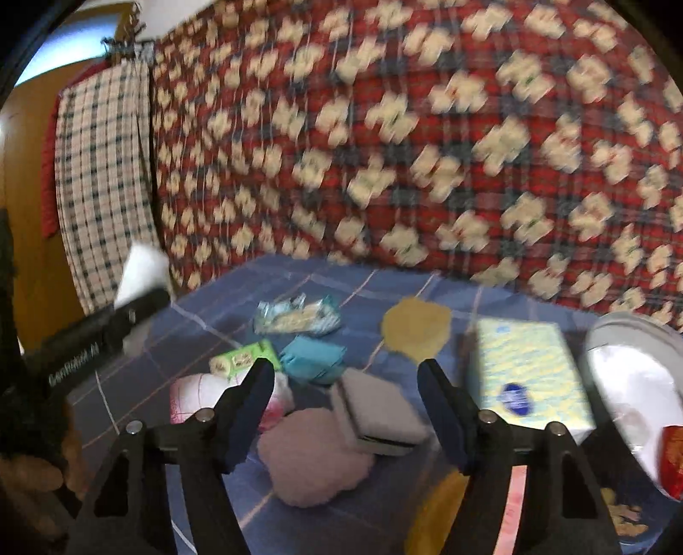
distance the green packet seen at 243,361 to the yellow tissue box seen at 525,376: 9.7 inches
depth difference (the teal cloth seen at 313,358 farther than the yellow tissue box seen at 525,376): 3.6 inches
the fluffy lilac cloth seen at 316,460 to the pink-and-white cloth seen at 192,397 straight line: 4.3 inches
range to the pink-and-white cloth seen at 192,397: 6.7 inches
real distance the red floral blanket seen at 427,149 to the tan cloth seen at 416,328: 9.6 inches
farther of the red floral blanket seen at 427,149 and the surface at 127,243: the surface at 127,243
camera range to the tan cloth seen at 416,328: 9.8 inches
